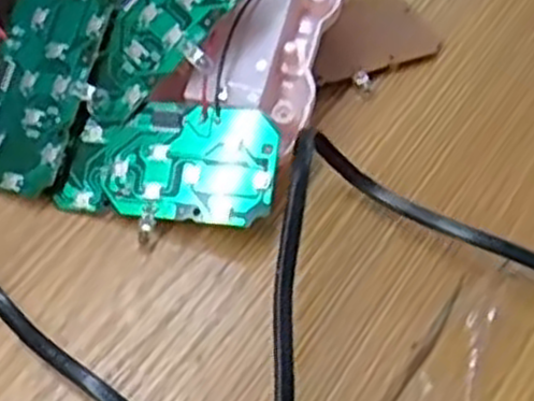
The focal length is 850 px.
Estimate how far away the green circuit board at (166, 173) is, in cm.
26.9
